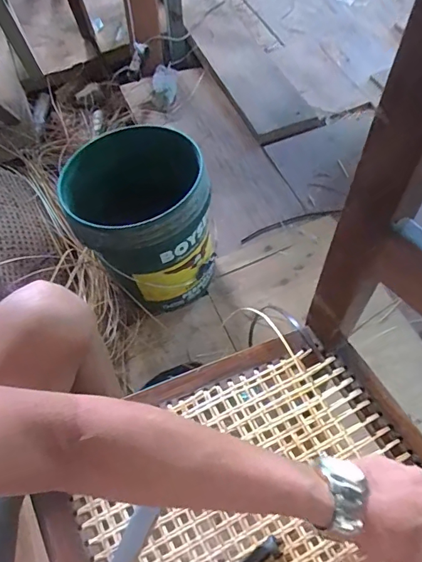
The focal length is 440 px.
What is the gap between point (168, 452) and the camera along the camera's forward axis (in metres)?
0.332

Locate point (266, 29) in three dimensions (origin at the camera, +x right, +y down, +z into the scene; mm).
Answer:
(214, -960, 1722)

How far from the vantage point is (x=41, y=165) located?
1386 mm

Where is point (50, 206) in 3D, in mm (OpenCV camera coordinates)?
(-437, -201, 1208)

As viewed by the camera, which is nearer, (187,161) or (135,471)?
(135,471)

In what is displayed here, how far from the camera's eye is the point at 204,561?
41.9cm

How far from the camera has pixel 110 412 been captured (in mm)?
334

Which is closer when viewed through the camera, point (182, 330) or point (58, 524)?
point (58, 524)

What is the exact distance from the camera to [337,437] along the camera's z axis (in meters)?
0.473

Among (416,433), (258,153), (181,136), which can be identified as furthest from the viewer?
(258,153)

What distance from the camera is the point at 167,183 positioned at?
39.61 inches

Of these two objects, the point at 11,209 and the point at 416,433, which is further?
the point at 11,209

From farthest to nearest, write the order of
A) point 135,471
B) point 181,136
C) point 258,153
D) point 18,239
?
point 258,153 > point 18,239 > point 181,136 > point 135,471

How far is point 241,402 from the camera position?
19.59 inches

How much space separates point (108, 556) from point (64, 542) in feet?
0.252

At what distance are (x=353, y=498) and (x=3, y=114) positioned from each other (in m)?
1.563

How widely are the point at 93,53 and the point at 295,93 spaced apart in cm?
96.2

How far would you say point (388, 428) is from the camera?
1.559 feet

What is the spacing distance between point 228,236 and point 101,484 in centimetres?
85.6

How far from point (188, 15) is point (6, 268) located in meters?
1.299

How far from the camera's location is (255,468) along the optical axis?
0.343m

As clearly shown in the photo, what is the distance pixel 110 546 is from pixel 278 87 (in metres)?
1.395

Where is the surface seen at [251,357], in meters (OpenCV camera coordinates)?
(0.049, 0.092, 0.523)
